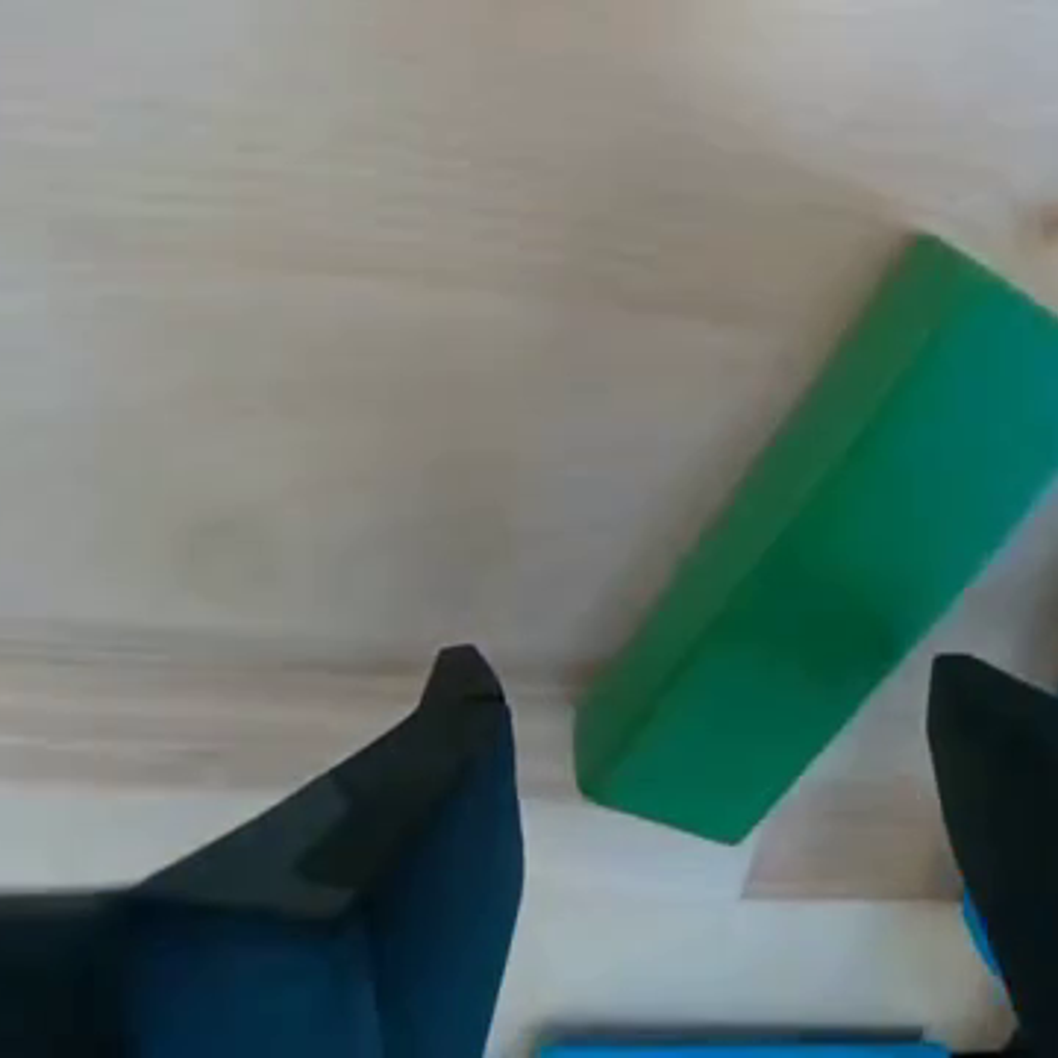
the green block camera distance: 10cm
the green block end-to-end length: 7cm
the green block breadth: 3cm
